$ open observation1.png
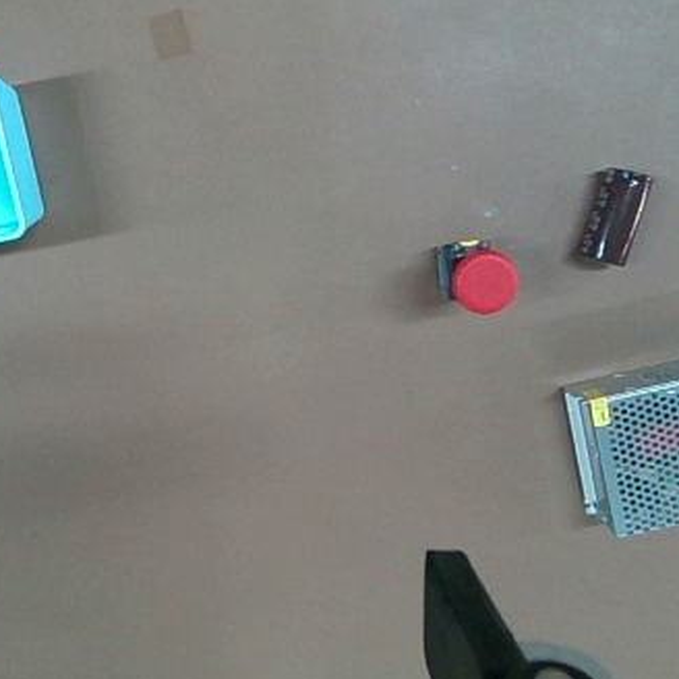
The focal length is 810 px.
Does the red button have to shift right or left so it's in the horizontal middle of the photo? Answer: Left.
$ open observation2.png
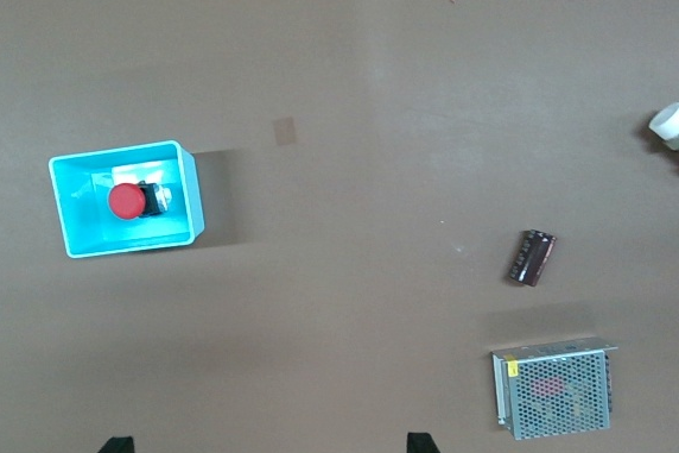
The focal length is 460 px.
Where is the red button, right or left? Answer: Left.
